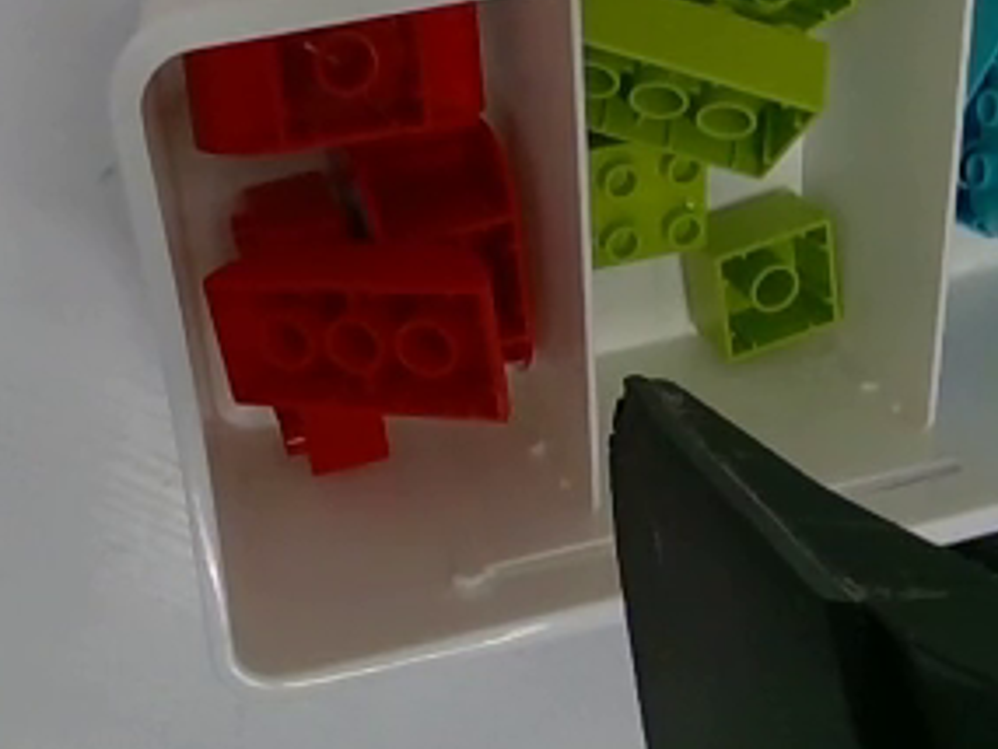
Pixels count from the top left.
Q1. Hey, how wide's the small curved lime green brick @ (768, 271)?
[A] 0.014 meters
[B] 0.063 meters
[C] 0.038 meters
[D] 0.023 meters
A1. C

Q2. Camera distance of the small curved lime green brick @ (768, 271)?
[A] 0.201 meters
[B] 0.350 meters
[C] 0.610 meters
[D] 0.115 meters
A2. B

